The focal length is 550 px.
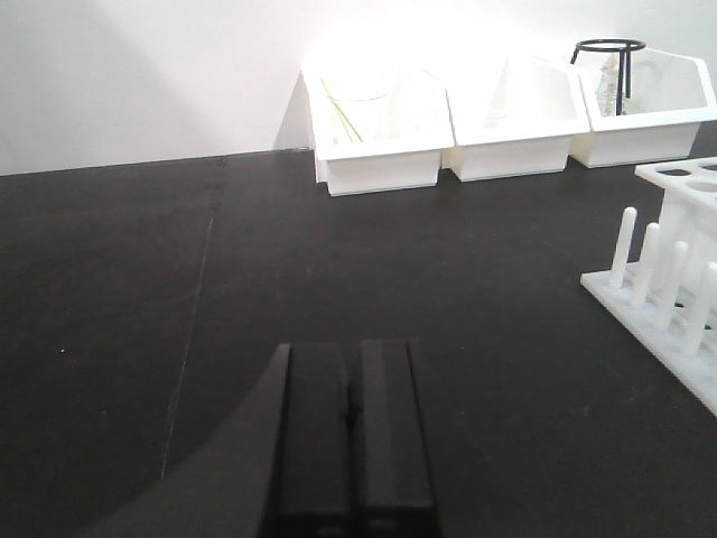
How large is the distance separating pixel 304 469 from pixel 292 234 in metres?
0.49

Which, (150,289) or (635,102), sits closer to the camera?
(150,289)

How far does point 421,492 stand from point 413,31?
78.7cm

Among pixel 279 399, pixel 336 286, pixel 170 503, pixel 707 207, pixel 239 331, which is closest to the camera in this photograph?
pixel 170 503

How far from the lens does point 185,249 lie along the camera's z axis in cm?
55.3

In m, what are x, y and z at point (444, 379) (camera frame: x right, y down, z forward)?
(0.065, 0.088, 0.359)

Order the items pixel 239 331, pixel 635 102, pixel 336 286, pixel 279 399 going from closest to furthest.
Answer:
pixel 279 399 < pixel 239 331 < pixel 336 286 < pixel 635 102

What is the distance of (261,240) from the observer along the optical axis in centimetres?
56.0

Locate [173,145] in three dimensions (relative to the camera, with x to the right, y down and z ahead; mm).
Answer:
(-252, -146, 811)

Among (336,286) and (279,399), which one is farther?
(336,286)

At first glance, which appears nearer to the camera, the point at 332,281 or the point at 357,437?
the point at 357,437

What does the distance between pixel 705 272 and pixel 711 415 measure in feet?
0.27

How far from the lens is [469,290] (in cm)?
45.1

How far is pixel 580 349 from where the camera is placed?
37.8 cm

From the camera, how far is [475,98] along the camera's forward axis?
82.1 centimetres

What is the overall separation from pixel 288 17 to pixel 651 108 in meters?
0.50

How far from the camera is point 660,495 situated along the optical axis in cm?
27.6

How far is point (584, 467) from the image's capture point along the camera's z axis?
29.3 cm

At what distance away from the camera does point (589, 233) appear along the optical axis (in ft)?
1.73

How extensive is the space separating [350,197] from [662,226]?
13.11 inches

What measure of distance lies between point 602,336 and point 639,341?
23mm

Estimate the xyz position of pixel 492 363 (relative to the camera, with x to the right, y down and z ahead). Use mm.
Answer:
(99, 80, 370)

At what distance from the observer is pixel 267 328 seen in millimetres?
424
